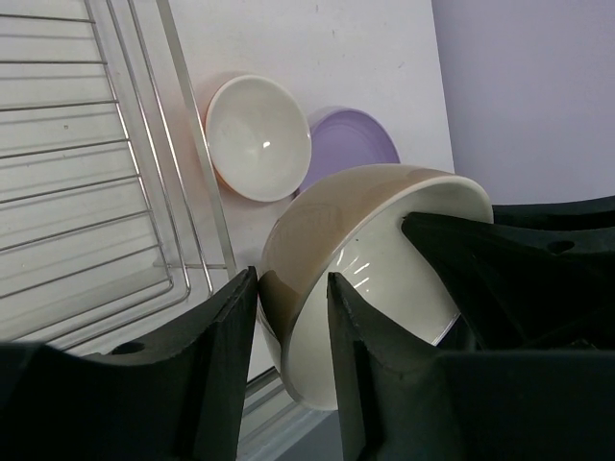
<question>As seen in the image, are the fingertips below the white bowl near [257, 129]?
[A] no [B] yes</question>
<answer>B</answer>
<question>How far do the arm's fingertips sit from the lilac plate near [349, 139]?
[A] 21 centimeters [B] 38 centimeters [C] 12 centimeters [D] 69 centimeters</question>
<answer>B</answer>
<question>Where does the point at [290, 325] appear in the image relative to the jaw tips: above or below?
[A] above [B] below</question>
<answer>B</answer>
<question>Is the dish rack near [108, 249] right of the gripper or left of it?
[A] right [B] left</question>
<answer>B</answer>
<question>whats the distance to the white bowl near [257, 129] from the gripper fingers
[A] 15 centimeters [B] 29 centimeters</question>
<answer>B</answer>
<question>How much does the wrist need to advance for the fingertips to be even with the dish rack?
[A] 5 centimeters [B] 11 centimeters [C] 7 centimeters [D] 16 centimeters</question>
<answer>B</answer>
